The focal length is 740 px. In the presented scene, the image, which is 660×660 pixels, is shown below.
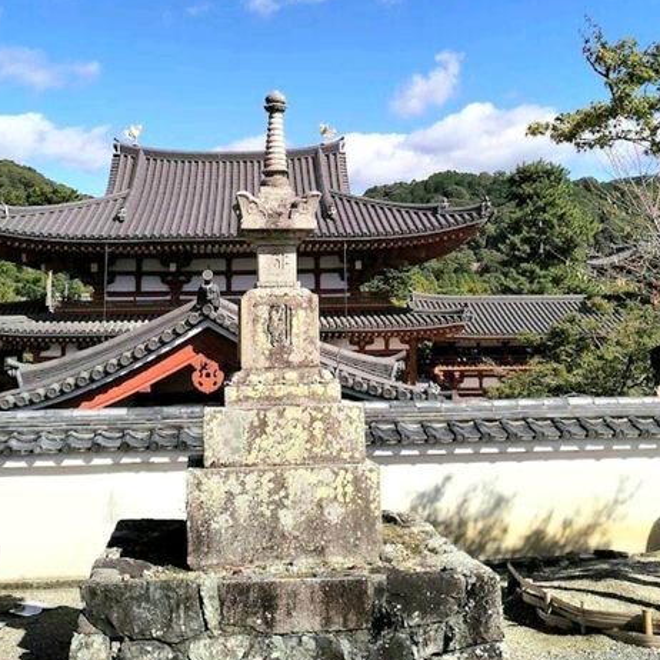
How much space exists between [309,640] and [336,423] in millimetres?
1225

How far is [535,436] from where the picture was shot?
27.5ft

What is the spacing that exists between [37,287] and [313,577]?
53331 millimetres

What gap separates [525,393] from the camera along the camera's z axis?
1800 cm

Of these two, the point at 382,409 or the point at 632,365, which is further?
the point at 632,365

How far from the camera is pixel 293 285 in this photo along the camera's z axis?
4844 mm

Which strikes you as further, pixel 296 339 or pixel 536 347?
pixel 536 347

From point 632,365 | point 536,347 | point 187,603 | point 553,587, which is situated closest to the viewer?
point 187,603

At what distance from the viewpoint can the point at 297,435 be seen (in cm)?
454

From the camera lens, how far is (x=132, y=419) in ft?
28.5

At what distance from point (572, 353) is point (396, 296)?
1900 cm

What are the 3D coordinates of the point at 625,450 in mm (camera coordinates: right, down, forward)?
(3407, 1387, 8633)

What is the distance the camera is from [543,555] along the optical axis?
8556 mm

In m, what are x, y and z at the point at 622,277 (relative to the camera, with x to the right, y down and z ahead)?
(6.63, -1.19, 16.76)

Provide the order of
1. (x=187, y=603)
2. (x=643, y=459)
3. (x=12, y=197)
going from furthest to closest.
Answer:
(x=12, y=197)
(x=643, y=459)
(x=187, y=603)

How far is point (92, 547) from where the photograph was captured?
317 inches

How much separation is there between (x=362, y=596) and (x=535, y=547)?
5.10 metres

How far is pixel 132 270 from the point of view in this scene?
19017mm

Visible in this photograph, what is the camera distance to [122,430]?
26.9ft

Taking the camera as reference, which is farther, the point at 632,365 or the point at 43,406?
the point at 632,365

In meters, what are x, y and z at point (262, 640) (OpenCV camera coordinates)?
(-0.36, 1.65, 4.00)

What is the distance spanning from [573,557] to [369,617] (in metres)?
5.08

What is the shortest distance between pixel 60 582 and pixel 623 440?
642cm
